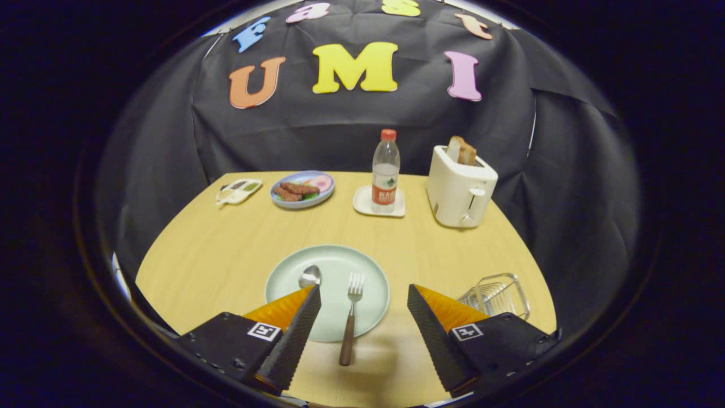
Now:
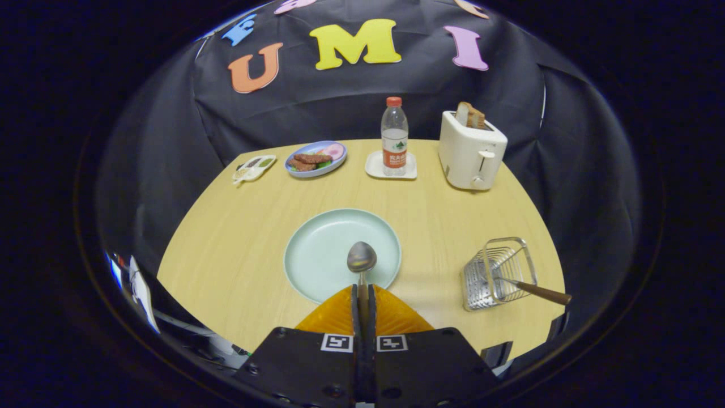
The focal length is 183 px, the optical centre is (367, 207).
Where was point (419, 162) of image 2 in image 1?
[407, 199]
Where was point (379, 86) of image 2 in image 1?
[372, 117]
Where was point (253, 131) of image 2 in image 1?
[242, 151]
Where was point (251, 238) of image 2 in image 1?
[231, 266]
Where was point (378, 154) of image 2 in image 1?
[366, 189]
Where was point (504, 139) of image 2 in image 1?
[495, 176]
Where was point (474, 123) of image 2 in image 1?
[465, 159]
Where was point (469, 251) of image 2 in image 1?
[459, 288]
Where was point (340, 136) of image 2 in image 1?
[329, 166]
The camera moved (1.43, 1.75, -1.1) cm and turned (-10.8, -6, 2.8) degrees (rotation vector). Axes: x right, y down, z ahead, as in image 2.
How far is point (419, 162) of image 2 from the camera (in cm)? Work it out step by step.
Same point in image 1: (407, 199)
Lens distortion: too large to triangulate
Depth by eye ~ 52.3 cm
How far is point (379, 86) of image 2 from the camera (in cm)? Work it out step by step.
Same point in image 1: (372, 117)
Lens distortion: too large to triangulate
Depth by eye ~ 58.5 cm
